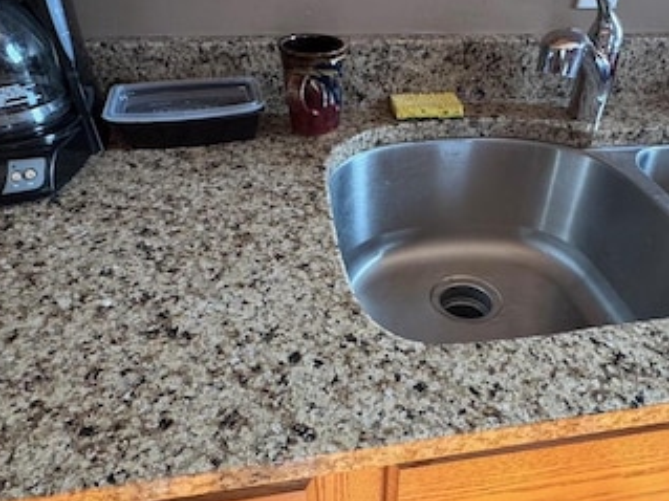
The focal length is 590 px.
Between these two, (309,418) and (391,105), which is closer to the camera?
(309,418)

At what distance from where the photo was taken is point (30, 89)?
2.51ft

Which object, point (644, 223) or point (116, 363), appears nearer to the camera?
point (116, 363)

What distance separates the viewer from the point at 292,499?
1.74 ft

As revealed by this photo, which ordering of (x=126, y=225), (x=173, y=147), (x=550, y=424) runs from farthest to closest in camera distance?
1. (x=173, y=147)
2. (x=126, y=225)
3. (x=550, y=424)

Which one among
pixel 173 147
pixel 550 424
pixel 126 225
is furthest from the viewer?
pixel 173 147

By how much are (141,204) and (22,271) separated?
159 mm

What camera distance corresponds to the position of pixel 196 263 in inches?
26.2

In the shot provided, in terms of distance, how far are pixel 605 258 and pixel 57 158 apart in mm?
814

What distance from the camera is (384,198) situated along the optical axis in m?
0.98

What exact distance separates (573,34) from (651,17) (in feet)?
0.82

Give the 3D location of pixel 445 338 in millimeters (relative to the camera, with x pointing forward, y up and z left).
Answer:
(894, -136, -176)

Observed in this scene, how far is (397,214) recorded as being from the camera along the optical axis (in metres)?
1.01

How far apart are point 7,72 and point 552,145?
78cm

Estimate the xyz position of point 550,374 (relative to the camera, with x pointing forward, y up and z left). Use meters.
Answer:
(0.51, -0.11, -0.20)

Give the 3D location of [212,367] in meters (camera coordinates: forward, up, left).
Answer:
(0.53, -0.10, 0.10)

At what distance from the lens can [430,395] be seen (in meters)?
0.50

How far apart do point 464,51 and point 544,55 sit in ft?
0.49

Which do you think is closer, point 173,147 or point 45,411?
point 45,411

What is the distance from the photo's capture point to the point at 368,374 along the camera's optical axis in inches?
20.4

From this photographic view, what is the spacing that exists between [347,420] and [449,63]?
27.7 inches

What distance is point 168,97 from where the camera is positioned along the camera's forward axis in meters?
0.92

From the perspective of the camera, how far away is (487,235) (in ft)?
3.38
